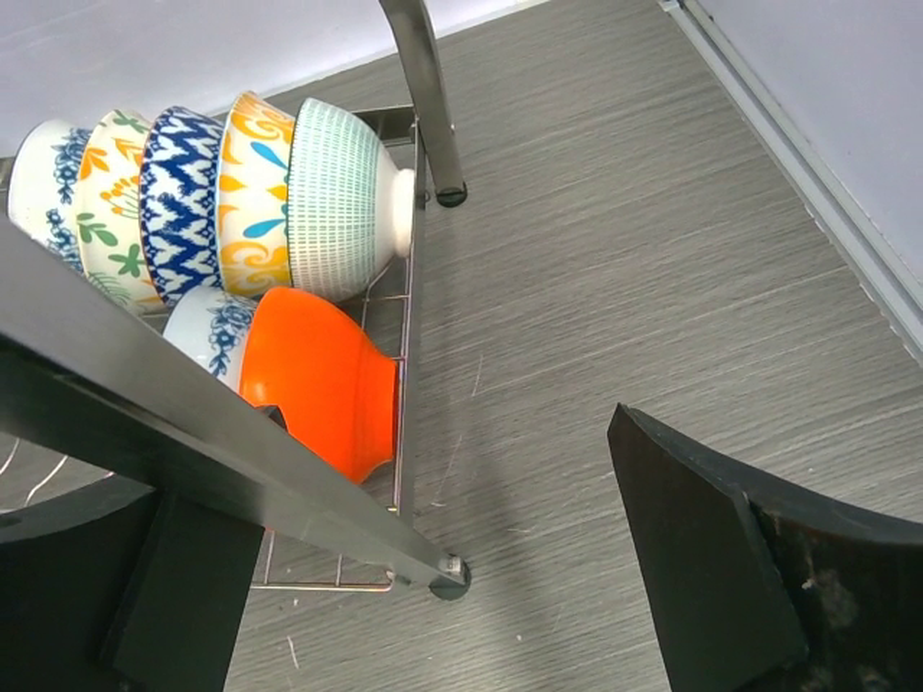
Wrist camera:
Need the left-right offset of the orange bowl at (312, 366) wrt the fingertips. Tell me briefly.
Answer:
Taken left-right from the claw, the orange bowl at (312, 366) is located 5.4 cm left.
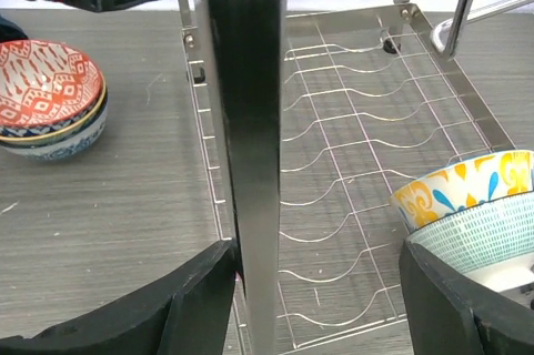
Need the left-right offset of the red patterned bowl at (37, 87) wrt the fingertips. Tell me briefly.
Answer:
Taken left-right from the claw, the red patterned bowl at (37, 87) is located 29.5 cm left.
